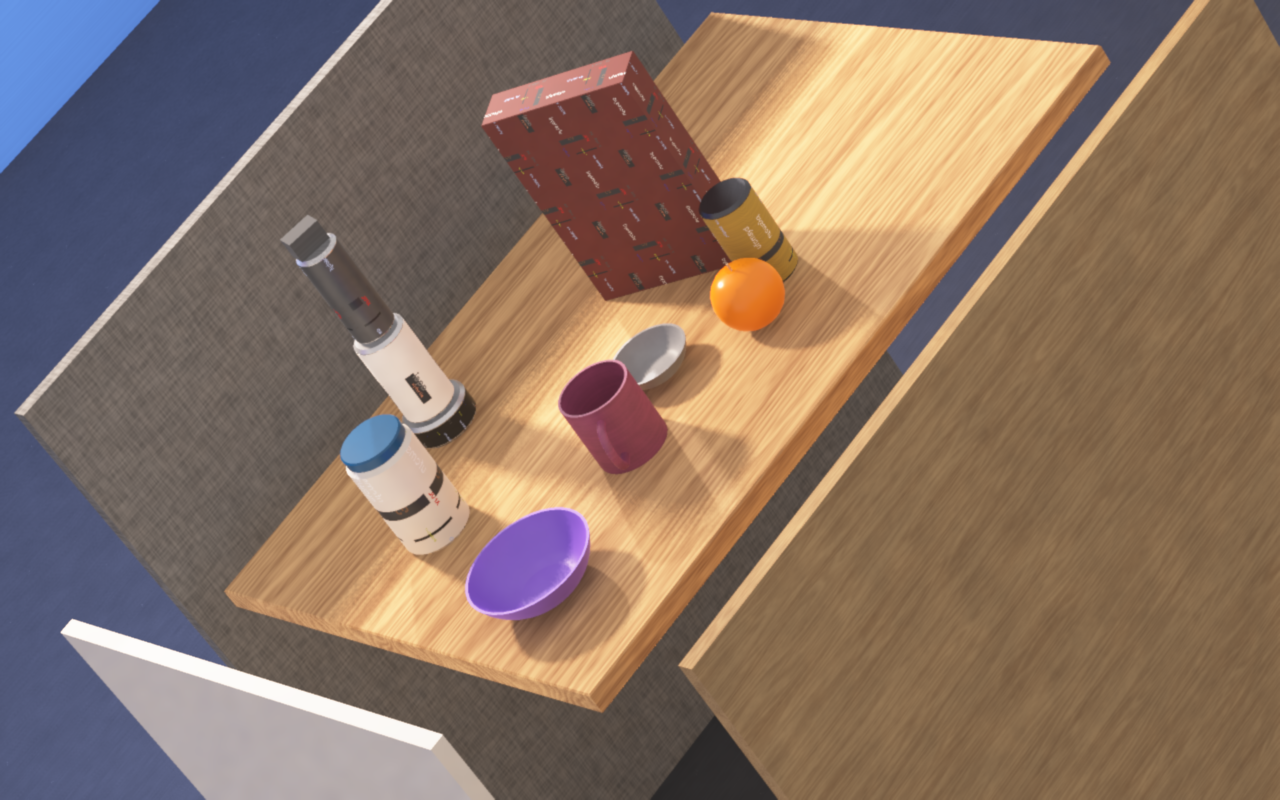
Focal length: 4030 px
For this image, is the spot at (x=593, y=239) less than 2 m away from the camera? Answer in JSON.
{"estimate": false}
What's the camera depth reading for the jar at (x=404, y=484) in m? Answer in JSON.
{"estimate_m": 4.45}
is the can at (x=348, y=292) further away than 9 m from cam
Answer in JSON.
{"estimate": false}
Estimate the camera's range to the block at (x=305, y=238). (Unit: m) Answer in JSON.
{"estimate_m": 4.51}
